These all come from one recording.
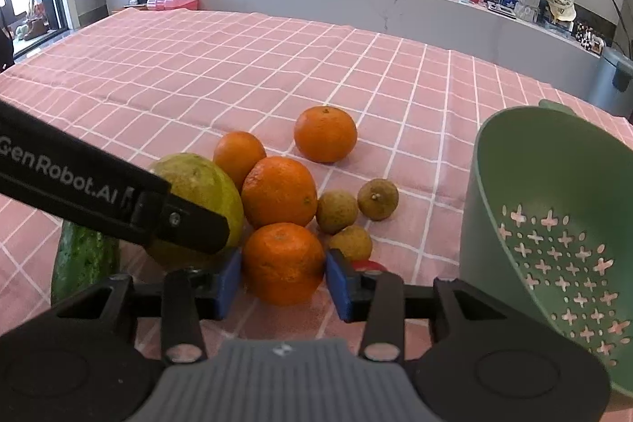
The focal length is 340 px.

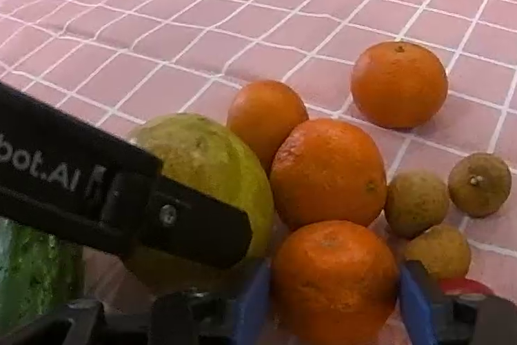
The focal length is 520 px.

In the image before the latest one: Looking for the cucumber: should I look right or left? left
